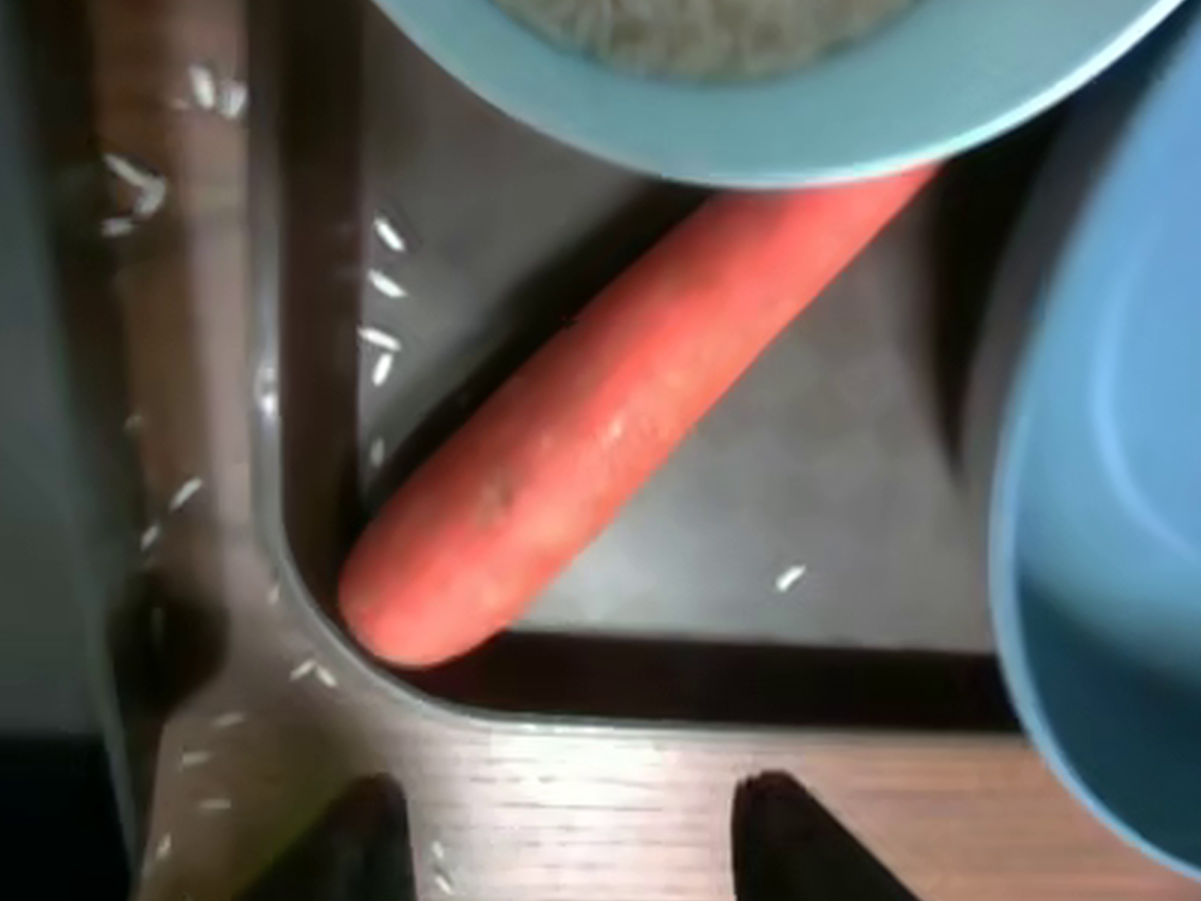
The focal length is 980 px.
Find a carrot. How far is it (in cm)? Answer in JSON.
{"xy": [510, 501], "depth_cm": 15.3}
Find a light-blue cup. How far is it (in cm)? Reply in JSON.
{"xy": [1049, 7], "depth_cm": 11.6}
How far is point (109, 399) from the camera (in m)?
0.149
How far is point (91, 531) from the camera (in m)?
0.139
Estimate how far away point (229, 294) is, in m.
0.159
